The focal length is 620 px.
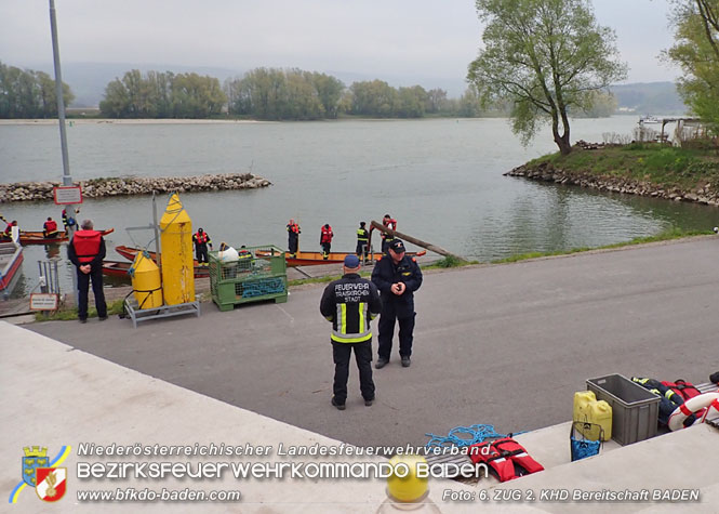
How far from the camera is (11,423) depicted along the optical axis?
17.4 ft

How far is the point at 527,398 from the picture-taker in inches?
282

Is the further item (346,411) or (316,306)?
(316,306)

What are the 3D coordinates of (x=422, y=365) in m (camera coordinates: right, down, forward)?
(0.83, 1.43, 8.17)

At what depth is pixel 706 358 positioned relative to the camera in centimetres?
823

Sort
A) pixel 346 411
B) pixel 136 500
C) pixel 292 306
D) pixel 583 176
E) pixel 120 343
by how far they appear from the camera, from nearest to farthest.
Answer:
pixel 136 500 → pixel 346 411 → pixel 120 343 → pixel 292 306 → pixel 583 176

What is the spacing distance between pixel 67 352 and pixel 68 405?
1.44 m

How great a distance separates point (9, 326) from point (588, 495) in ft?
23.2

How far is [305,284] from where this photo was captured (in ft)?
42.0

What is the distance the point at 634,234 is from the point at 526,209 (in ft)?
33.6

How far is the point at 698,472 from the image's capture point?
16.4 ft

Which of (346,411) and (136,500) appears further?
(346,411)

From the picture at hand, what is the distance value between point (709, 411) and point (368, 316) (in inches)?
135

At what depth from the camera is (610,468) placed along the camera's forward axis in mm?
5094

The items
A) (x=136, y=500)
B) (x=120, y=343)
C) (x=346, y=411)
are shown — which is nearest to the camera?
(x=136, y=500)

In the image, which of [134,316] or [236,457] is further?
[134,316]

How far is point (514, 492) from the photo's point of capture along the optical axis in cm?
462

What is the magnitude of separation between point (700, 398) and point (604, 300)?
5.30 m

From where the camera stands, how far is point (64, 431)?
5.18 m

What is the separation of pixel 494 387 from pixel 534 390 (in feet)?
1.54

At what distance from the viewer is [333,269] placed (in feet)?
53.9

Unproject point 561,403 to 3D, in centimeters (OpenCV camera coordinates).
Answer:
(230, 166, 705)

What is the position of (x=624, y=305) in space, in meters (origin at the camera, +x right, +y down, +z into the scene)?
(4.57, 0.84, 10.68)
